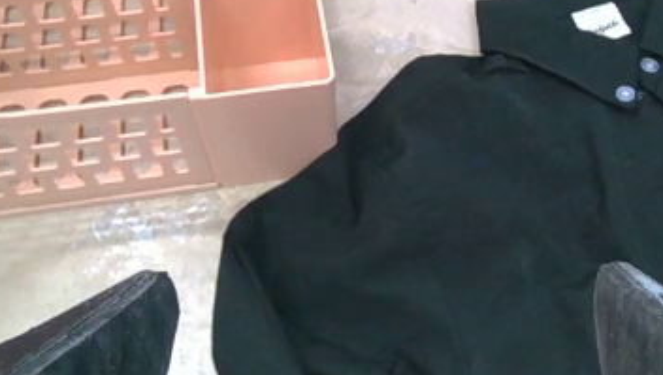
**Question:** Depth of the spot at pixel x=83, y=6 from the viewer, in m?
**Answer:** 0.448 m

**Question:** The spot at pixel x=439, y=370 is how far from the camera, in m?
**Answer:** 0.394 m

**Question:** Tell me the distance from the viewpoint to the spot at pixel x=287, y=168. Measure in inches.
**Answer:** 17.9 in

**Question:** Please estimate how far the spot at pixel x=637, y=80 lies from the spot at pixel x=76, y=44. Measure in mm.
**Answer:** 330 mm

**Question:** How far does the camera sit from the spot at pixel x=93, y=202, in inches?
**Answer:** 18.1 in

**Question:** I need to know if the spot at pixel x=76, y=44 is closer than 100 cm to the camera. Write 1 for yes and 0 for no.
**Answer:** 1

